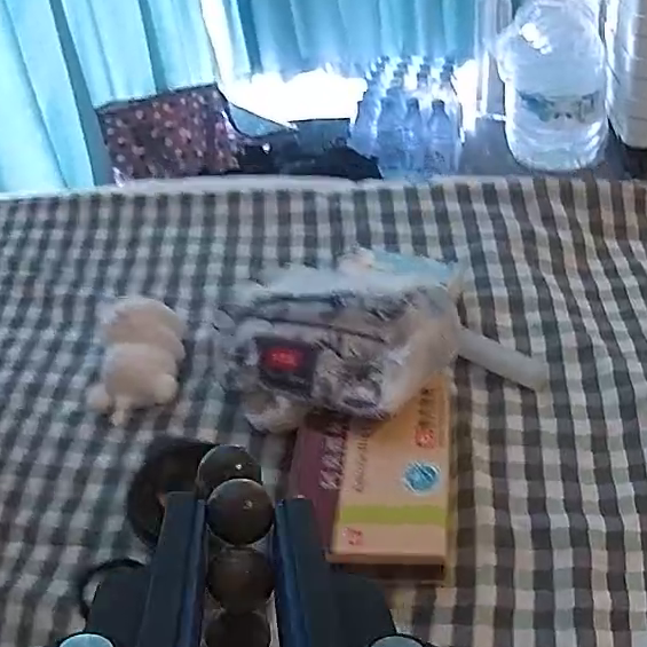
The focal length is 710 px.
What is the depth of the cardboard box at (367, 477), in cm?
32.2
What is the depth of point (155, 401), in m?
0.39
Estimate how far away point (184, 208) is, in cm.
51.8
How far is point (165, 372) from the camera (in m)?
0.40
